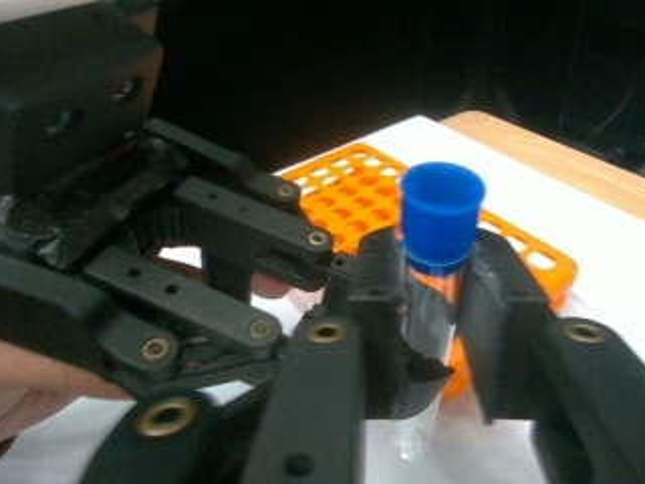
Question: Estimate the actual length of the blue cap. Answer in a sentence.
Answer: It's 2 cm long.

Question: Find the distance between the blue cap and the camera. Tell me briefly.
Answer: Around 7 cm.

